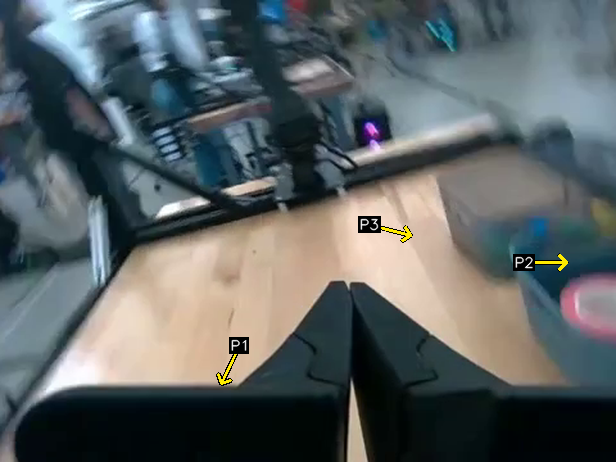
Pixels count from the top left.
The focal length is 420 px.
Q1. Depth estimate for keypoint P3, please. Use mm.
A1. roughly 552 millimeters

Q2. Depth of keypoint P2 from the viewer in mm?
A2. roughly 367 millimeters

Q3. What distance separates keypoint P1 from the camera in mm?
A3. roughly 413 millimeters

